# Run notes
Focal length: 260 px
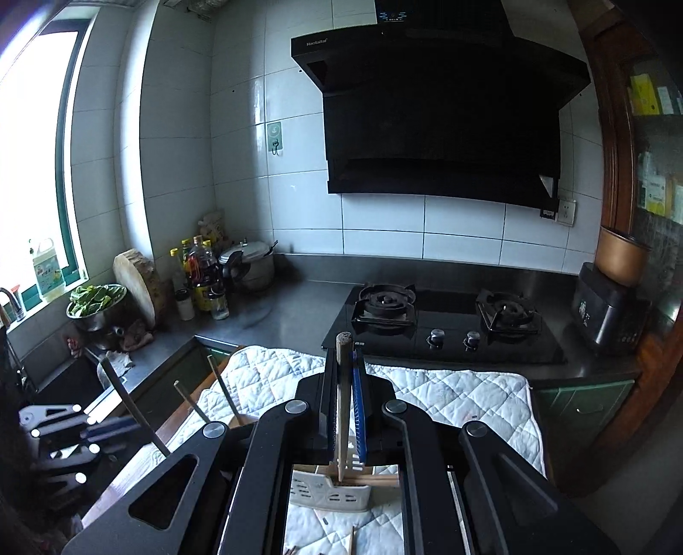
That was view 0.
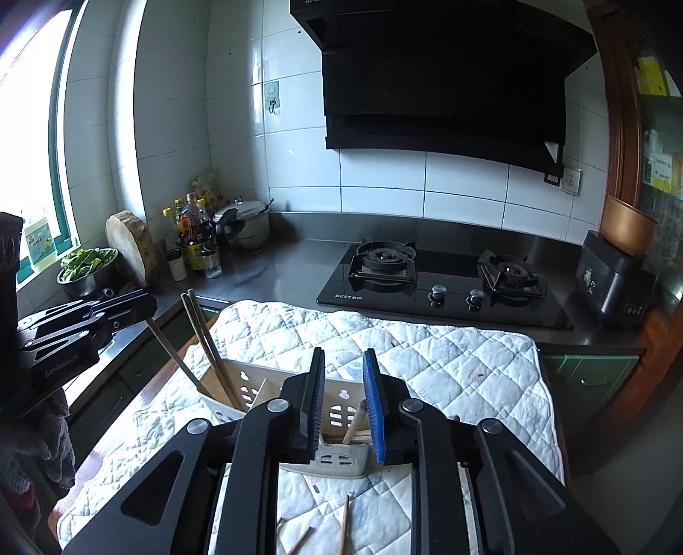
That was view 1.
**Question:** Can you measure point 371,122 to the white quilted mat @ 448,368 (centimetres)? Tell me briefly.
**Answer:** Around 79.7 cm.

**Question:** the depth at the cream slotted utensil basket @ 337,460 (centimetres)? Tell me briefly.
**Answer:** Somewhere near 25.3 cm.

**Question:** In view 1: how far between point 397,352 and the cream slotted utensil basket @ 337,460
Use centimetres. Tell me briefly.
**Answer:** Looks like 26.7 cm.

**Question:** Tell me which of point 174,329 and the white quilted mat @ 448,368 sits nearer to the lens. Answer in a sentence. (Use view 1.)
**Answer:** The white quilted mat @ 448,368 is closer.

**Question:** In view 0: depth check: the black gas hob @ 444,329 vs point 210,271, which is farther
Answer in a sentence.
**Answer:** Point 210,271 is farther.

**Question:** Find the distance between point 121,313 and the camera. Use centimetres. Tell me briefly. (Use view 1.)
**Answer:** Maybe 13.3 cm.

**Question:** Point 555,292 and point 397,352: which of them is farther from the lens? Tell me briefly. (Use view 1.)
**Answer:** Point 555,292.

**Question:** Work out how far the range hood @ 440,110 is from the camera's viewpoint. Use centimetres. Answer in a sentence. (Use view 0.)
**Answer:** It's about 67.8 cm away.

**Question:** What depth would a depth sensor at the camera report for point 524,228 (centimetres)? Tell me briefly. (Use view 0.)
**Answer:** 83.0 cm, roughly.

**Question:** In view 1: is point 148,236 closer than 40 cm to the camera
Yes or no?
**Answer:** no

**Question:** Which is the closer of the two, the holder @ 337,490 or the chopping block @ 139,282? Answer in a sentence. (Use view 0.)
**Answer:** Pretty sure it's the holder.

